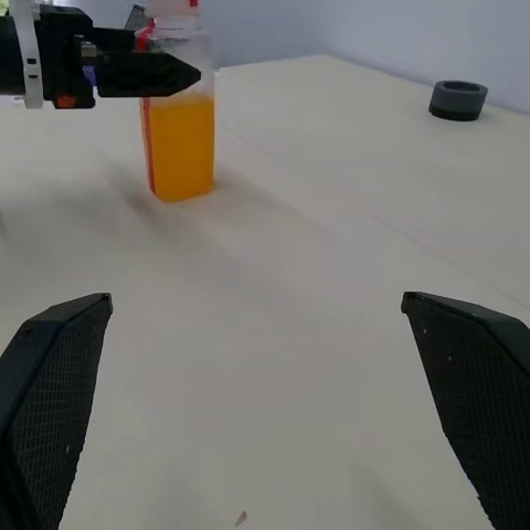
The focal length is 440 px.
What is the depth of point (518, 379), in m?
0.065
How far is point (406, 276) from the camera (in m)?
0.313
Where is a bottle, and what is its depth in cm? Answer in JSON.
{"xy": [177, 122], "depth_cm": 35.4}
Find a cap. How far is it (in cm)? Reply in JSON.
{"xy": [456, 99], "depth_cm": 55.0}
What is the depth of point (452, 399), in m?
0.084
